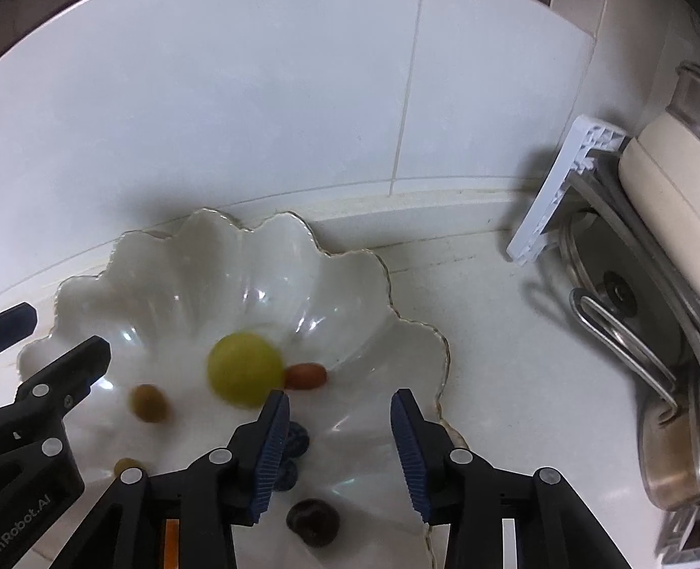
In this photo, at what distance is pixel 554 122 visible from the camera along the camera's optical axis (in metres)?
0.226

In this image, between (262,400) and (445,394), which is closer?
(262,400)

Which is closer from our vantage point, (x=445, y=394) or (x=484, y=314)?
(x=445, y=394)

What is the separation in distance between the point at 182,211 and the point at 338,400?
17.6 centimetres

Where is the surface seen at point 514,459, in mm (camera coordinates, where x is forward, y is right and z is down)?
(176, 122, 123)

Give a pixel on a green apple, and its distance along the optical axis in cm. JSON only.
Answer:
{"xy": [245, 369], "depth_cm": 16.7}

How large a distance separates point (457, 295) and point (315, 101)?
192 millimetres

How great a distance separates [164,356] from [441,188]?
0.893 feet

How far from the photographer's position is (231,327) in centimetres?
21.3

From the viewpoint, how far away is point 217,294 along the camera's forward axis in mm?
211

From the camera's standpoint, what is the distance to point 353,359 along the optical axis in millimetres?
184

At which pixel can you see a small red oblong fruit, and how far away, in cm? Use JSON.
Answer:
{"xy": [305, 375], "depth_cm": 18.6}

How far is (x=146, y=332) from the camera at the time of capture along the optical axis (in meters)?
0.197

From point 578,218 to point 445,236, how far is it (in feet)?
0.518

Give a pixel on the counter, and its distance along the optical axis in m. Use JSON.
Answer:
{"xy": [512, 351], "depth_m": 0.231}

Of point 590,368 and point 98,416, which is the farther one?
point 590,368

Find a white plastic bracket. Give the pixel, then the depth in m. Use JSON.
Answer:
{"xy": [557, 190], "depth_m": 0.196}

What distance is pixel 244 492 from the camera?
0.062m

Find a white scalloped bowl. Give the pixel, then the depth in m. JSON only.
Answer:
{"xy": [175, 270], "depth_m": 0.201}

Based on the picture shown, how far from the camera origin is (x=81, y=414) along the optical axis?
0.487 feet

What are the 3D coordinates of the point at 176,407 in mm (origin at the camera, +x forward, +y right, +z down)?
(177, -120, 83)

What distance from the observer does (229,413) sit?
181 mm
